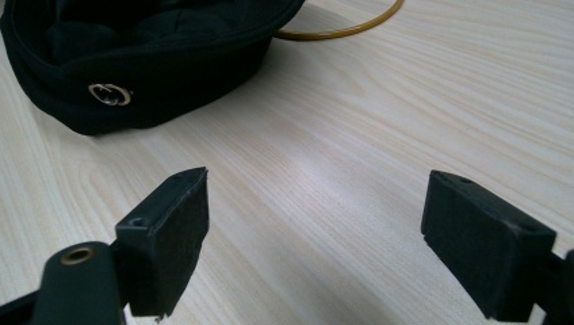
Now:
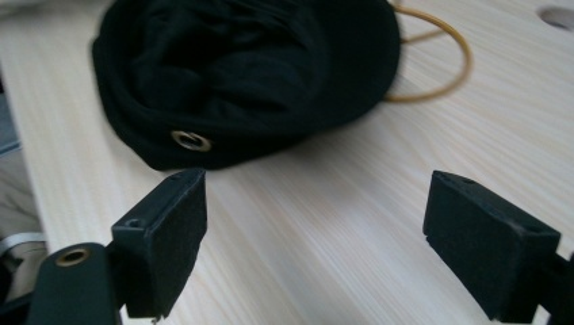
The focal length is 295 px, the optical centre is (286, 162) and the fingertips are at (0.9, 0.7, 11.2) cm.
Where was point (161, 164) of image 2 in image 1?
[89, 129]
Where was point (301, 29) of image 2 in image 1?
out of view
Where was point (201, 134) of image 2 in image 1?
[118, 85]
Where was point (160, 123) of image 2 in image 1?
[74, 79]
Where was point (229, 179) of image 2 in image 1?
[162, 133]
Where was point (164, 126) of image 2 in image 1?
[79, 81]
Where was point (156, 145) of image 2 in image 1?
[77, 107]
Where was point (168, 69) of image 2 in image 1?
[75, 24]
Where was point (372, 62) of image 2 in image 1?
out of view
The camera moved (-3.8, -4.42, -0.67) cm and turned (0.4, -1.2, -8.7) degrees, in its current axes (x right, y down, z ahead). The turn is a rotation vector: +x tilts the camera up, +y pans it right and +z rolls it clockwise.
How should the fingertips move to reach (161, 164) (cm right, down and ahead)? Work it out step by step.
In image 1: (89, 129)
Lens distortion: small
Corrected for the turn = (89, 129) rotated by (-0.4, 1.2, 8.7) degrees = (105, 103)
Disparity in y = 103 − 164 = -61 px
Pixels from centre = 103 − 162 = -59 px
Depth = (focal length × move down − pixels from centre × move ahead) ÷ disparity = (295 × (-4.42) − (-59) × (-0.67)) ÷ (-61) = (-1303.9 − 39.53) ÷ (-61) = -1343.43 ÷ (-61) = 22.0 cm
Right of the camera = (x − centre x) × depth ÷ focal length = (161 − 286) × 22.0 ÷ 295 = -9.3 cm
Down from the camera = (y − centre y) × depth ÷ focal length = (164 − 162) × 22.0 ÷ 295 = 0.1 cm
Offset = (right, down, depth) − fingertips = (-9.3, 0.1, 22.0) − (0.9, 0.7, 11.2) = (-10.2, -0.6, 10.8) cm
Would the fingertips close on that exact spot? no
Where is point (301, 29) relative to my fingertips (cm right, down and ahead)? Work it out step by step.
In image 1: out of view, so can't triangulate
Depth by eye ≈ 26.5 cm
Right of the camera = (x − centre x) × depth ÷ focal length = (301 − 286) × 26.5 ÷ 295 = 1.3 cm
Down from the camera = (y − centre y) × depth ÷ focal length = (29 − 162) × 26.5 ÷ 295 = -11.9 cm
Offset = (right, down, depth) − fingertips = (1.3, -11.9, 26.5) − (0.9, 0.7, 11.2) = (0.4, -12.6, 15.3) cm
Would the fingertips close on that exact spot? no
